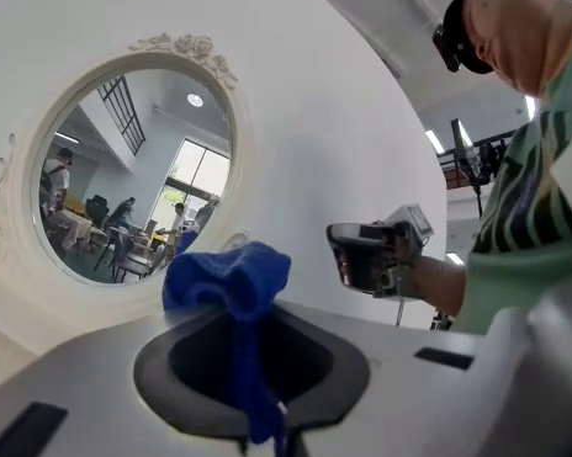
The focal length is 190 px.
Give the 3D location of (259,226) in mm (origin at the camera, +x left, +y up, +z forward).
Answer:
(63, 5, 447)

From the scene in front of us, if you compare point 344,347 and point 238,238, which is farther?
point 238,238

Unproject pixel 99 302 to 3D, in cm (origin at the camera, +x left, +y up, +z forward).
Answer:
(35.7, -16.4, 24.8)

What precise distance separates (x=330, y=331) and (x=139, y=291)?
37.6cm

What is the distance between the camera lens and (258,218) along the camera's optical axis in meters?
0.445

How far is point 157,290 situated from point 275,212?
12.61 inches

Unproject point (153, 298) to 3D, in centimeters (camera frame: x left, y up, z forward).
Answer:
(24.4, -14.3, 29.2)

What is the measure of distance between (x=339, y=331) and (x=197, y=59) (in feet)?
1.829

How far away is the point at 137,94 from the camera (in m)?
0.297

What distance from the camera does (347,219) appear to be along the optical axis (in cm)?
60.5

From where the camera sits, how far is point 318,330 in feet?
0.250

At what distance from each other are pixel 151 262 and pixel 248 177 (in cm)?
28.3

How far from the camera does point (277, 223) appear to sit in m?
0.472

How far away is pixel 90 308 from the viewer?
23.4cm

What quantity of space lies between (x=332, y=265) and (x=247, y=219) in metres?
0.297

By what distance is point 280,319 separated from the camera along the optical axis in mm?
87

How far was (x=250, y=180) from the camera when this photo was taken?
40.2 cm

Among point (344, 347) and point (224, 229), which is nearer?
point (344, 347)

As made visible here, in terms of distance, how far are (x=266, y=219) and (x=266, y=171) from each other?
0.123 metres

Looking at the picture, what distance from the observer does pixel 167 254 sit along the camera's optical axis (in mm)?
340
